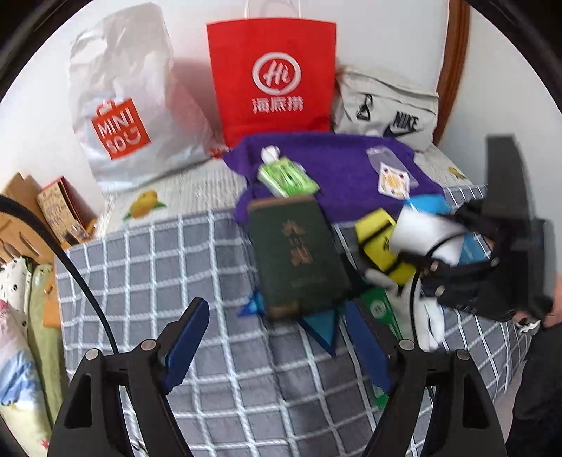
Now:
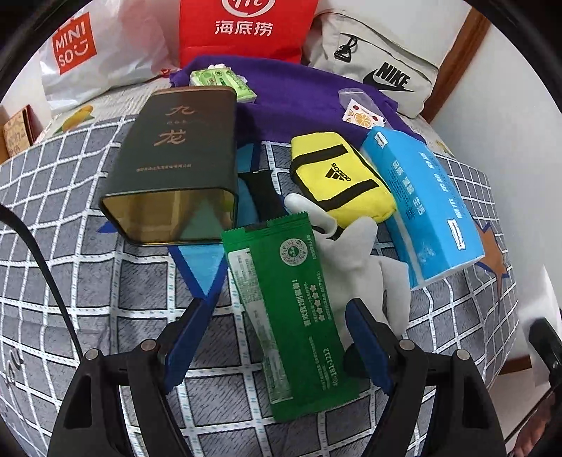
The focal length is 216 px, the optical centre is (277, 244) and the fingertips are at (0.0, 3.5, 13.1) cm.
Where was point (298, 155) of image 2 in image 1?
[363, 238]
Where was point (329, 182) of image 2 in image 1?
[386, 255]
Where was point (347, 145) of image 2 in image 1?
[391, 219]
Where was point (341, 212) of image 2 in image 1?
[398, 275]
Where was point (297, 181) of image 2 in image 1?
[365, 257]
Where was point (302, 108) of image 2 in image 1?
[349, 184]
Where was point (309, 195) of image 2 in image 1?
[376, 266]
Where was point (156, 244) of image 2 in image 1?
[286, 318]
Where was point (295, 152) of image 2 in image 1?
[360, 237]
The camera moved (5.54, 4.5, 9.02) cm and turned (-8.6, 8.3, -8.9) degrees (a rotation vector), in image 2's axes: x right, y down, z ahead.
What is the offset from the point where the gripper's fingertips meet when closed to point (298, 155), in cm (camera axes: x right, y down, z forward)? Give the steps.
Match in image 1: (363, 238)
Lens distortion: too large to triangulate
Depth by eye ~ 17.9 cm
Right of the camera ~ 1.8 cm
Down from the camera ~ -7.8 cm
From the fingertips = (right, down, depth) - fingertips = (1.8, -7.8, 17.9) - (0.0, 3.5, 13.1) = (1.8, -11.3, 4.8) cm
Between the fingers? no
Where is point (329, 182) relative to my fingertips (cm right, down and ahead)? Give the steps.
Match in image 1: (386, 255)
Lens distortion: too large to triangulate
Depth by eye ~ 17.4 cm
Right of the camera ~ 4.4 cm
Down from the camera ~ -5.2 cm
From the fingertips = (right, down, depth) - fingertips = (4.4, -5.2, 17.4) - (0.0, 3.5, 13.1) = (4.4, -8.7, 4.3) cm
Between the fingers? no
